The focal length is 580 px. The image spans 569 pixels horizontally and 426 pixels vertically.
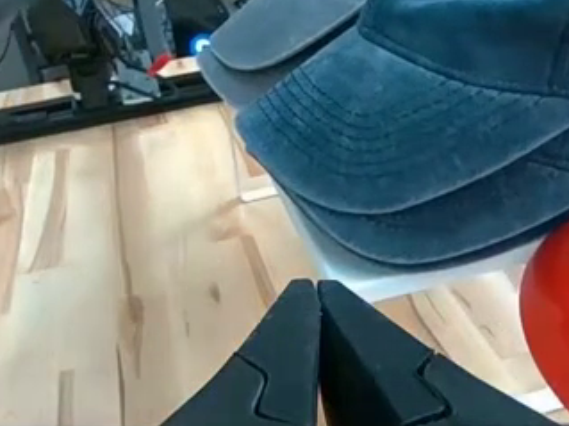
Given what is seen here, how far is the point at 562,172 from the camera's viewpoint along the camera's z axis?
25.5 cm

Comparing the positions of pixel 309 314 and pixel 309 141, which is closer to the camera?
pixel 309 314

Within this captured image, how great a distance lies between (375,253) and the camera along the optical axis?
0.248 m

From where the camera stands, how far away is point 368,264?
0.269 metres

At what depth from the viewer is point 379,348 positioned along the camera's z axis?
0.255 feet

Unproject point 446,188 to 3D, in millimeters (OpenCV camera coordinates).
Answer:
(66, -10, 238)

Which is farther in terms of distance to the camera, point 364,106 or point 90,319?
point 90,319

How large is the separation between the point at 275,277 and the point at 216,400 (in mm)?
444

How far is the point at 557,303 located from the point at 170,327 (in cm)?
31.2

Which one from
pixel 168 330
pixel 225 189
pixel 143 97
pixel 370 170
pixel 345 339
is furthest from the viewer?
pixel 143 97

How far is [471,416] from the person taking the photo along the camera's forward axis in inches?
2.38

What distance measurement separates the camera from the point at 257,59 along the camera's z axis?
1.121 feet

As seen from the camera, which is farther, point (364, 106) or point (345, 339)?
point (364, 106)

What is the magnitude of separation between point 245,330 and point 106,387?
4.39 inches

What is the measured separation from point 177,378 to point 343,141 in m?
0.255

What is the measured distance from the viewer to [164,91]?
0.807 meters

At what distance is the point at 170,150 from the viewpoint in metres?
0.704

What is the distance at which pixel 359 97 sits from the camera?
0.248 meters

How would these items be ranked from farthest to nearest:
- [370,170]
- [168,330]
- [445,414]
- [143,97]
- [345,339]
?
[143,97] → [168,330] → [370,170] → [345,339] → [445,414]

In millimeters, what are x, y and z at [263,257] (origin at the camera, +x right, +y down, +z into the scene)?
(-20, 40, 529)

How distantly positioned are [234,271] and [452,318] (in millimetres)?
188

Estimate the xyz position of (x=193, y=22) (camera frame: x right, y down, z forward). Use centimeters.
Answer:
(-37.9, -79.5, 240.3)

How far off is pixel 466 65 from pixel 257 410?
0.212m
